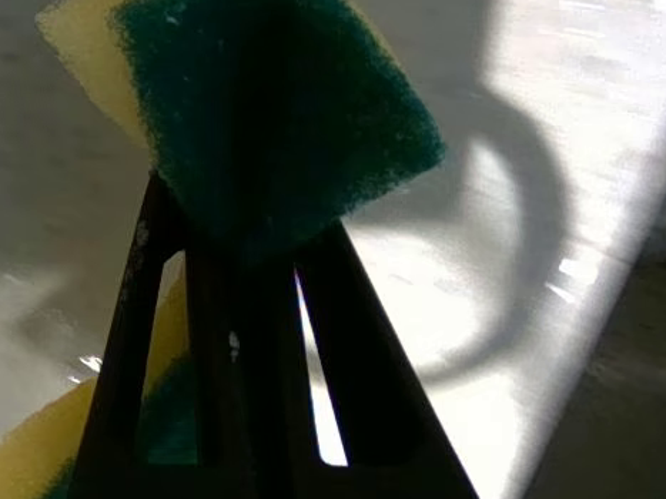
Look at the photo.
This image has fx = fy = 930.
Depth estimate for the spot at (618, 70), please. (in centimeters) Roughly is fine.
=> 15 centimeters
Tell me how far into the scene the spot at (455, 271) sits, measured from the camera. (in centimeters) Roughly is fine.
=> 16 centimeters
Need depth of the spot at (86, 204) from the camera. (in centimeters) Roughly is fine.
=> 14 centimeters
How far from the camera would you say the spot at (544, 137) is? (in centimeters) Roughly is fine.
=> 16 centimeters
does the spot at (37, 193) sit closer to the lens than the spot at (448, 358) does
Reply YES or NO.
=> YES
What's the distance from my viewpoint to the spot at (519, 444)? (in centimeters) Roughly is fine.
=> 18 centimeters
